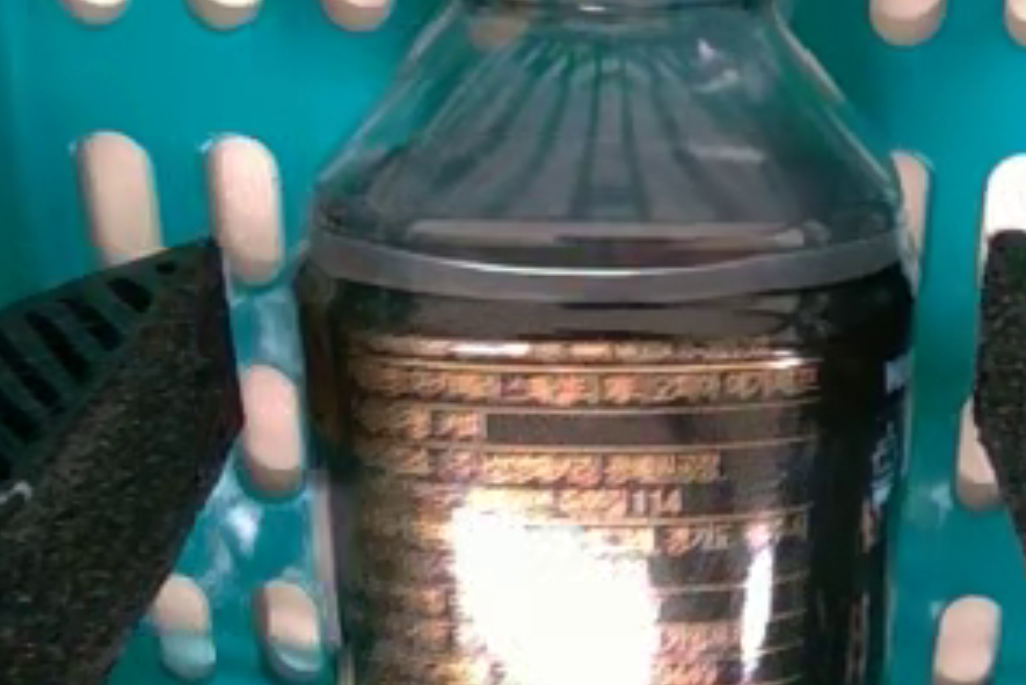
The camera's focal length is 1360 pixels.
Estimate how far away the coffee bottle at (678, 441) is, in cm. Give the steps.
Physical size ≈ 5.8 cm
Edges: (311, 441), (902, 441)
Size in the image = 902 - 311 = 591 px
Distance from the camera = focal length × physical size / size in the image = 1360 × 5.8 / 591 = 13.3 cm
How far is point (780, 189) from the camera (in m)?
0.123
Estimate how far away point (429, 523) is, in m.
0.124
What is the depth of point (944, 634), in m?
0.230
